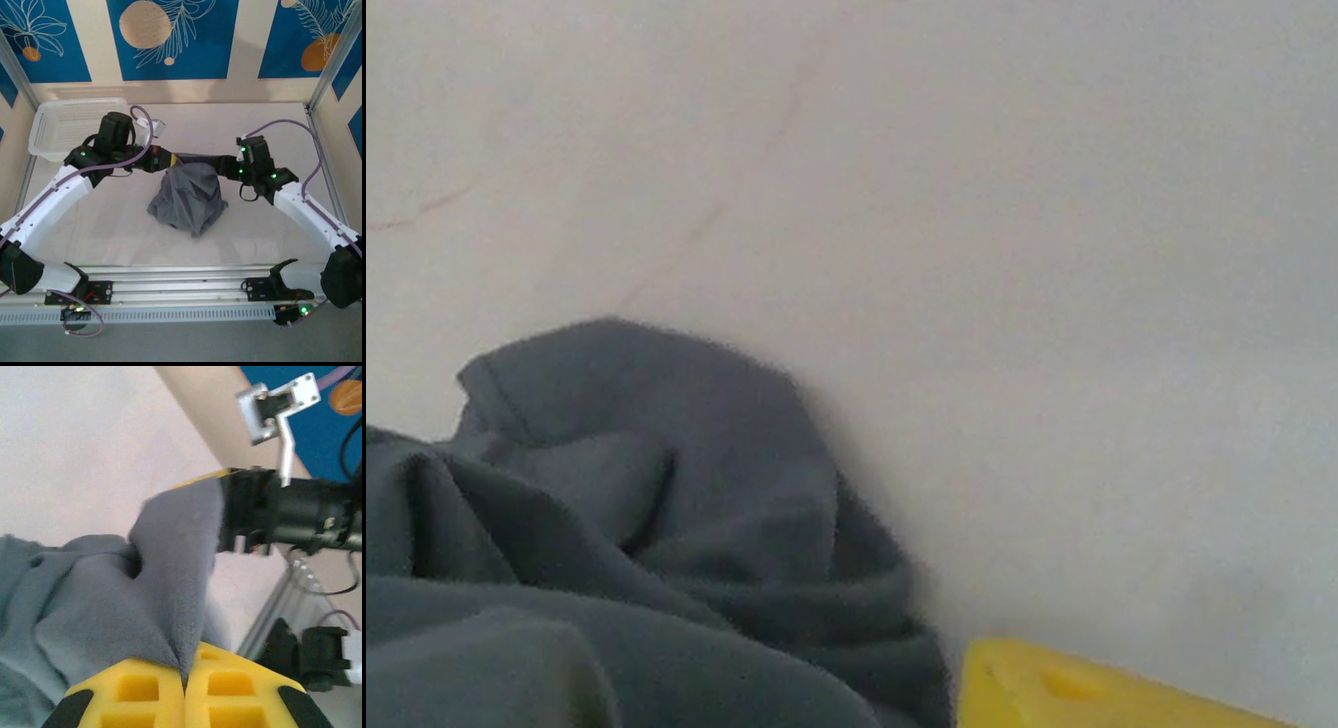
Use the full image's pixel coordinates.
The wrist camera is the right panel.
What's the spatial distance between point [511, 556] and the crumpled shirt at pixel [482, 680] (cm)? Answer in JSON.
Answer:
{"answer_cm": 12.5}
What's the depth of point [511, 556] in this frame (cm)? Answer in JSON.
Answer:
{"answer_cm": 19.5}
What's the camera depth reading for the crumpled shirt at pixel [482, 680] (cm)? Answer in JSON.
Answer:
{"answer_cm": 7.7}
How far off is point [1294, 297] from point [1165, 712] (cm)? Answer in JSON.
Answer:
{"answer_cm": 20.1}
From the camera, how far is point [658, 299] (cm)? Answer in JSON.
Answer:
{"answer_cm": 32.0}
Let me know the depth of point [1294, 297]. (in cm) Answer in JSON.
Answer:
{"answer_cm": 25.1}
